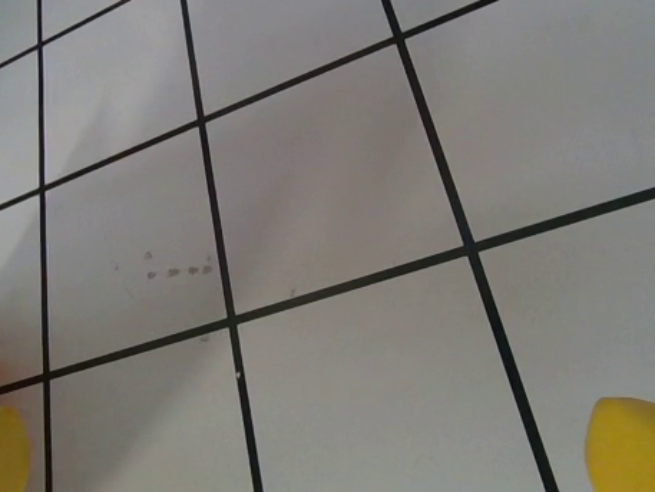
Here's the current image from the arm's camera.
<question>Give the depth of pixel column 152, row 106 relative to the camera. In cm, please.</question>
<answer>around 28 cm</answer>
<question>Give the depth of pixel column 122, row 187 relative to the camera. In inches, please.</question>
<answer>around 11 in</answer>
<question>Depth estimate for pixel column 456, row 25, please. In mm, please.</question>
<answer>around 238 mm</answer>
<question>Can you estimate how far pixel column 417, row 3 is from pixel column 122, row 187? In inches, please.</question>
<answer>around 6 in</answer>
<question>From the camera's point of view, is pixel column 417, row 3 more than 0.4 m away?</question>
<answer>no</answer>
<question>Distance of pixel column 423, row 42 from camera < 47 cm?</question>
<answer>yes</answer>
